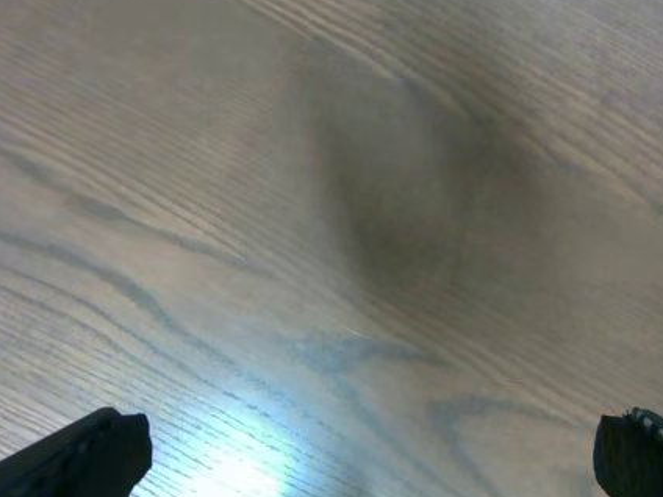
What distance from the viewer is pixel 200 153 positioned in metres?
0.391

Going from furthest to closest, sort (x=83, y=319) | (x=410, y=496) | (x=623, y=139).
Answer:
(x=623, y=139), (x=83, y=319), (x=410, y=496)

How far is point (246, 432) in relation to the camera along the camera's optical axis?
35.0cm

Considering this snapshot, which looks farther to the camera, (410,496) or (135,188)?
(135,188)

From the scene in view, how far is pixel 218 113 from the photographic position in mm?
398

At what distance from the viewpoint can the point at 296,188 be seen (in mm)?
386

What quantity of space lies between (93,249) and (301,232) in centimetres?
14.7

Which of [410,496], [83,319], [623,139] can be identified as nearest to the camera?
[410,496]

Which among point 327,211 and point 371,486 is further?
point 327,211

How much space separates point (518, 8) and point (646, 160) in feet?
0.545

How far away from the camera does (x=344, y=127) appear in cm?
39.7

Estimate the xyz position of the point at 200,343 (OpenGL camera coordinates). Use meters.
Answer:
(-0.090, -0.066, -0.363)

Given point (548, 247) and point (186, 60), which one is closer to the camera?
point (548, 247)

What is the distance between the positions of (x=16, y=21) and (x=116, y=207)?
0.171 metres

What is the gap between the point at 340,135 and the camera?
0.395m

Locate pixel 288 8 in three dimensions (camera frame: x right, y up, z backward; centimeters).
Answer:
(-3.4, 19.4, -41.8)

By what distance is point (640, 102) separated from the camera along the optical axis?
40.3 cm

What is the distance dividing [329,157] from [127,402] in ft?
0.737

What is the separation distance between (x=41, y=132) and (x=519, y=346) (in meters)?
0.387

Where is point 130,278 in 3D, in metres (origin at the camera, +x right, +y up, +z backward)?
(-0.141, -0.022, -0.372)

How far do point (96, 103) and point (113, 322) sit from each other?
166 millimetres

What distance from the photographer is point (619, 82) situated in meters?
0.407

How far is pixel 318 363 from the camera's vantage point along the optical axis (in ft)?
1.179
